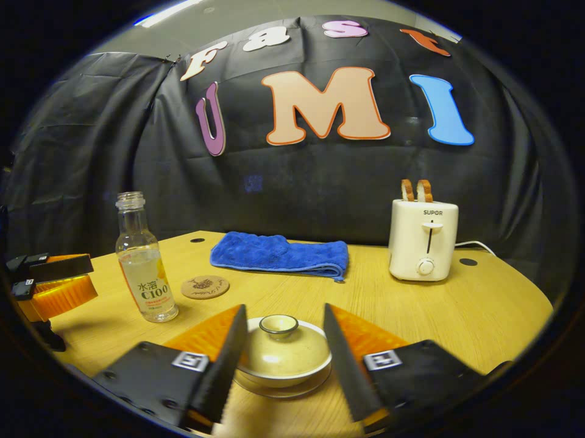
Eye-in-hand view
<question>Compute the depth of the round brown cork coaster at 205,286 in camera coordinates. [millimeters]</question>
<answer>321 millimeters or so.</answer>
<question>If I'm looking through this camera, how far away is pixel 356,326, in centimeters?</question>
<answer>About 10.1 centimeters.</answer>
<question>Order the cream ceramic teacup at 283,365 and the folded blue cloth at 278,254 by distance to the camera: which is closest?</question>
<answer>The cream ceramic teacup is closest.</answer>
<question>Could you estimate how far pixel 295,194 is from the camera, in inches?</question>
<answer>About 24.6 inches from the camera.</answer>
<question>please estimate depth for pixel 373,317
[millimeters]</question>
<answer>Roughly 233 millimeters from the viewpoint.</answer>
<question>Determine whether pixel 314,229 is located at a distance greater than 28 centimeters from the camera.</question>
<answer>Yes.</answer>
